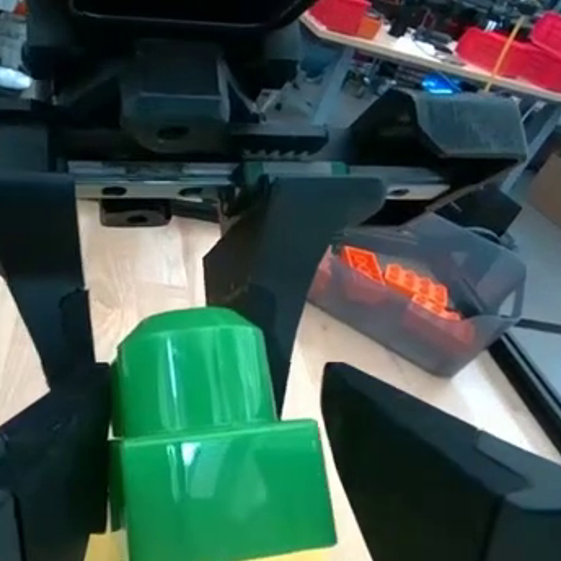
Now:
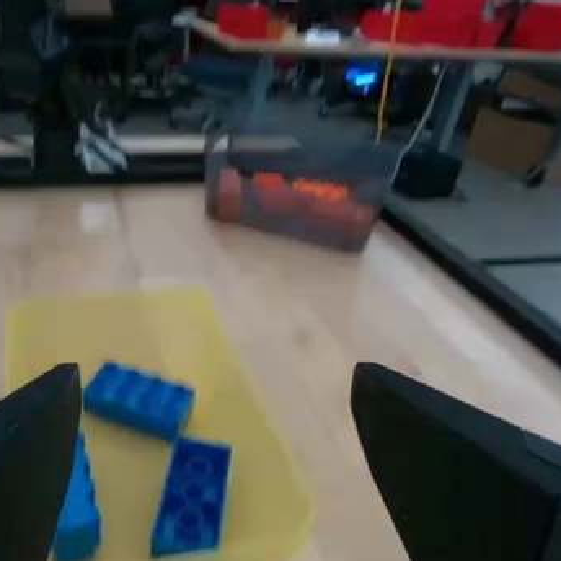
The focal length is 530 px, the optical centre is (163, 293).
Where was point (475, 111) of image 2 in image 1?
[547, 155]
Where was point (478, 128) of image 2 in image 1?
[545, 172]
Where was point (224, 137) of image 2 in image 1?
hidden
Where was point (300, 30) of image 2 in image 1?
[394, 31]
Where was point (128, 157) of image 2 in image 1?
hidden
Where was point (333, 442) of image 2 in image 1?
out of view
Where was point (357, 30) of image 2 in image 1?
[453, 45]
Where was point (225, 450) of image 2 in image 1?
out of view
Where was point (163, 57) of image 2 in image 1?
hidden
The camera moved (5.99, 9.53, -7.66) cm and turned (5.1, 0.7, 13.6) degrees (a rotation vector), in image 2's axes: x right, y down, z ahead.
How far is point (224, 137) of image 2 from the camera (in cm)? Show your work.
Match in image 1: hidden, so can't triangulate
Depth ≈ 58.8 cm
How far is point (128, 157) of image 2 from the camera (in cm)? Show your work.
Match in image 1: hidden, so can't triangulate
Depth ≈ 67.1 cm
